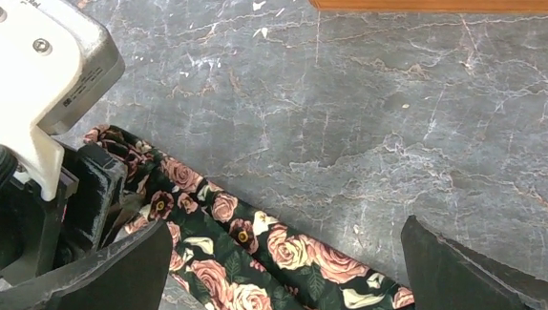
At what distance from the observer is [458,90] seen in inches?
8.64

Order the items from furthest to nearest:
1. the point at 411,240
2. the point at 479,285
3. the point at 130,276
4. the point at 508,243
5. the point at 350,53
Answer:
the point at 350,53
the point at 508,243
the point at 411,240
the point at 130,276
the point at 479,285

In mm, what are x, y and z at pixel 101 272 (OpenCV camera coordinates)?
(-40, 28, 96)

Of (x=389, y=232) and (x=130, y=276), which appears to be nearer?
(x=130, y=276)

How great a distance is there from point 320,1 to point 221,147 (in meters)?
0.116

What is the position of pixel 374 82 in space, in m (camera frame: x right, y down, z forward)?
(0.060, -0.043, 0.246)

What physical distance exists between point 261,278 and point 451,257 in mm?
150

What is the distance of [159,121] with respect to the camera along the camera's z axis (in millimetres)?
331

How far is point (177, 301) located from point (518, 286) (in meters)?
0.235

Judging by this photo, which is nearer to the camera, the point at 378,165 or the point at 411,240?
the point at 411,240

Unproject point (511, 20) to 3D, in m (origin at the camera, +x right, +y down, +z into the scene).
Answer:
(0.125, -0.071, 0.216)

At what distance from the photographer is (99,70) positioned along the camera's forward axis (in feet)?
0.524

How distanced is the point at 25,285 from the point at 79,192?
0.367 feet

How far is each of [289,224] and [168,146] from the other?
0.124 meters

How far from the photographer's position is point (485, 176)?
0.656 feet

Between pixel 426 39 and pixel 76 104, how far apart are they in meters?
0.185

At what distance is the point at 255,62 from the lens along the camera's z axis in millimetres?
298

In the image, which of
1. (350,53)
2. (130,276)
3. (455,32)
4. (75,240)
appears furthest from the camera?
(350,53)

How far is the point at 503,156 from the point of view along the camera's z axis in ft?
0.651

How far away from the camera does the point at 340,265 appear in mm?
218

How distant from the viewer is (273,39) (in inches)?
11.64

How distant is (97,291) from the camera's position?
0.306 ft

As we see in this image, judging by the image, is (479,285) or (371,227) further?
(371,227)
